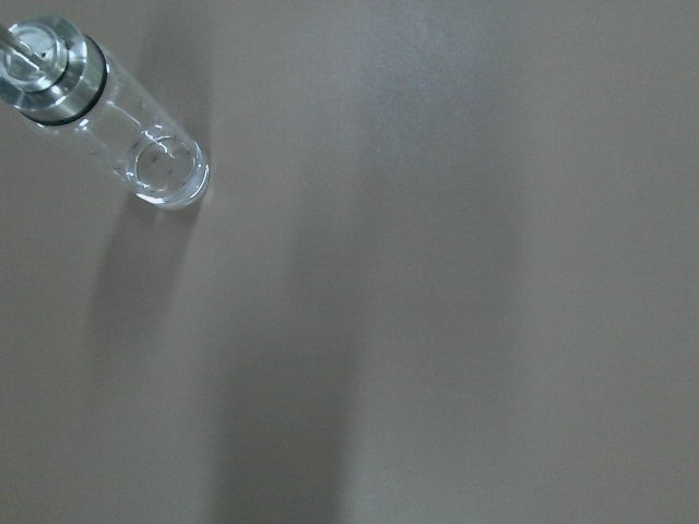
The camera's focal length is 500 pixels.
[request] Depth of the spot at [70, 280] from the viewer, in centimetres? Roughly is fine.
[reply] 40 cm
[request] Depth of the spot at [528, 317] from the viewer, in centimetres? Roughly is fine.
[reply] 38 cm
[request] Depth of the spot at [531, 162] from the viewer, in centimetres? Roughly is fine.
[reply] 40 cm
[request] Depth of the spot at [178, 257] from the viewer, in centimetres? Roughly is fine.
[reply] 40 cm
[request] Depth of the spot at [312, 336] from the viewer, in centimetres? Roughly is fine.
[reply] 38 cm
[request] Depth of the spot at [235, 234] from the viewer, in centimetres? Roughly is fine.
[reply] 40 cm
